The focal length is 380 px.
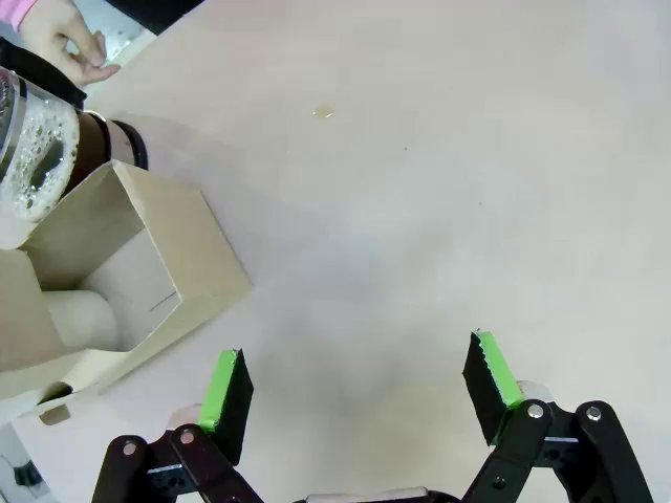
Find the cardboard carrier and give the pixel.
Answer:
(158, 253)

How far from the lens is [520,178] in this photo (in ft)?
0.750

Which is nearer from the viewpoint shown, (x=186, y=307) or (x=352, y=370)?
(x=186, y=307)

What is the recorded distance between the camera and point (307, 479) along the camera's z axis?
0.778 ft

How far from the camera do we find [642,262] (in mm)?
210

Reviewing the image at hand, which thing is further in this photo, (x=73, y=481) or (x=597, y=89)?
(x=73, y=481)

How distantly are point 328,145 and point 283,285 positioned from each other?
0.324 feet

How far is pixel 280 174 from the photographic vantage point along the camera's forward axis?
0.253 meters

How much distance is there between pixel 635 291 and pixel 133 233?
375mm

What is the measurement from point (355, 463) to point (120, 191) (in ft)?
0.764

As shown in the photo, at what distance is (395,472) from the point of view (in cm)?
22.9

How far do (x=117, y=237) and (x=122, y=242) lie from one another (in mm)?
11

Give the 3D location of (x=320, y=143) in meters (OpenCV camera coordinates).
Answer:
(-0.010, -0.077, 0.250)

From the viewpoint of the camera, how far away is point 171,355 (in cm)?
25.8

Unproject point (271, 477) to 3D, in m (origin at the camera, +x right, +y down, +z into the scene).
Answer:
(-0.047, 0.160, 0.241)

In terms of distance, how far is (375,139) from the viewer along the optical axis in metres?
0.245

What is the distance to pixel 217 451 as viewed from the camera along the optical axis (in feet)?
0.272
